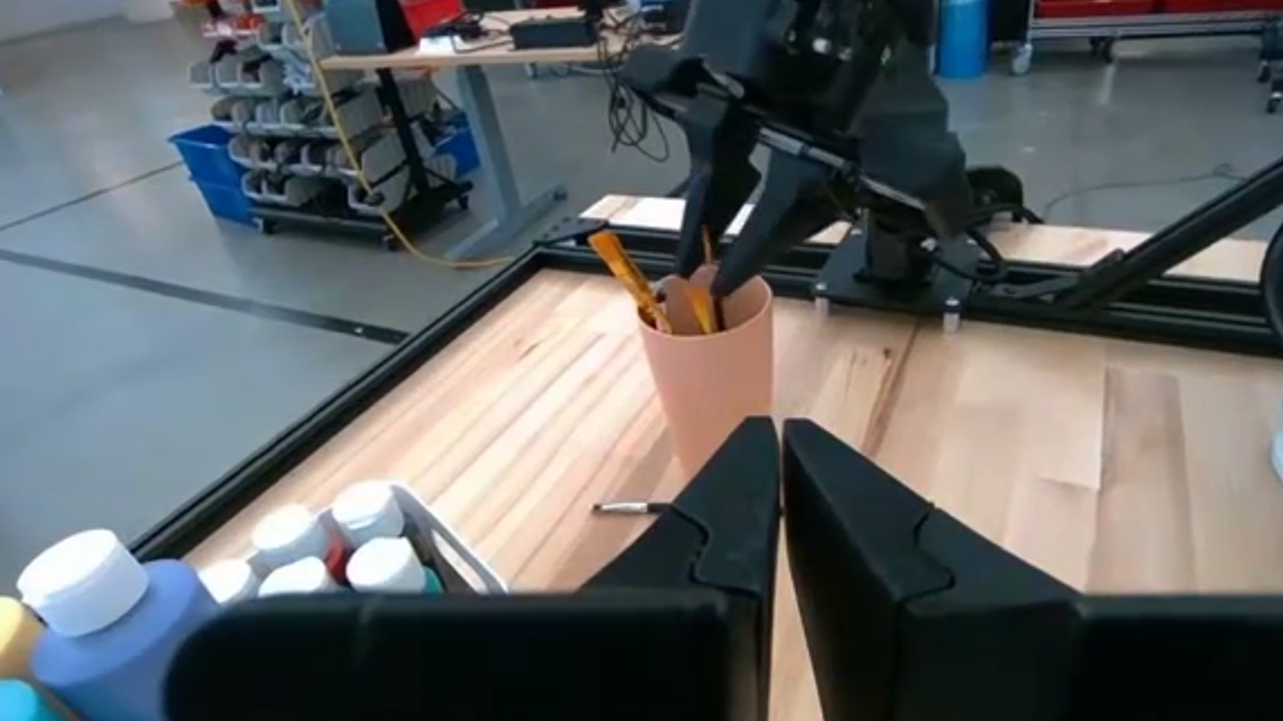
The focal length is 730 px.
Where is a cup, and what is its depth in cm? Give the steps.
Pixel: (711, 369)
Edge pixels: (654, 383), (771, 350)
Apparent size = √((771 − 654)² + (383 − 350)²) = 122 px
Actual size ≈ 6.7 cm
Distance from the camera = focal length × actual size ÷ apparent size = 730 × 6.7 ÷ 122 = 40.1 cm
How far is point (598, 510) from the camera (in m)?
0.463
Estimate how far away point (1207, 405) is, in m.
0.475
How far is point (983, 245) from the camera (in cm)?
62.9
